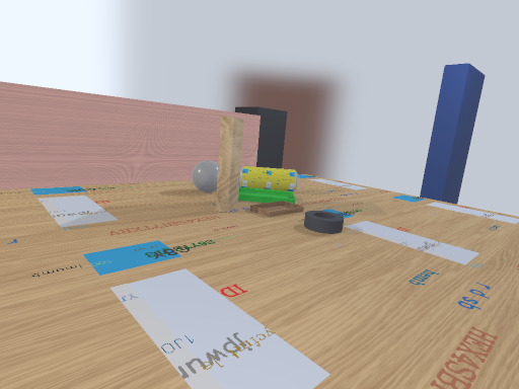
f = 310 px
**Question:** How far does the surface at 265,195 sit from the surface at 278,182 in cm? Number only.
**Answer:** 6.2

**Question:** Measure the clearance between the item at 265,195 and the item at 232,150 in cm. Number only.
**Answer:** 0.7

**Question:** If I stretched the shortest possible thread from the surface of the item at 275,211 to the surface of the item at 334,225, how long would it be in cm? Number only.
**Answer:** 4.9

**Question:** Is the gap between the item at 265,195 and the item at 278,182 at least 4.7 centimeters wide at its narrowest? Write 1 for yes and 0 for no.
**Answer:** 0

